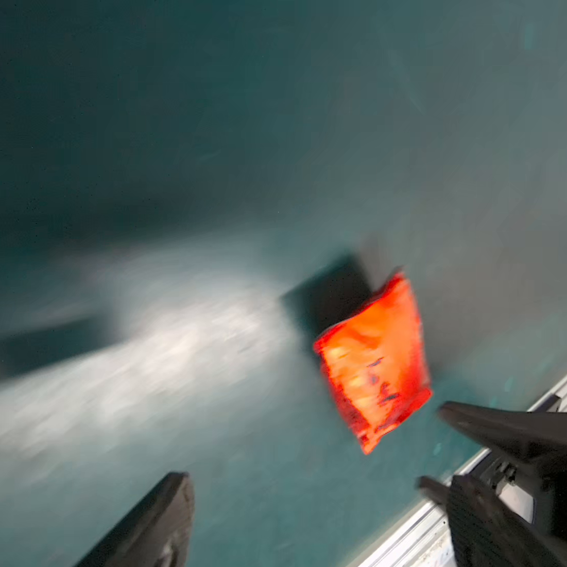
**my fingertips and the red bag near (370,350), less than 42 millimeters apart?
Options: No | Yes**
No

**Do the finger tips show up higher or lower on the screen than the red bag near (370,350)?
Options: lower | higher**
lower

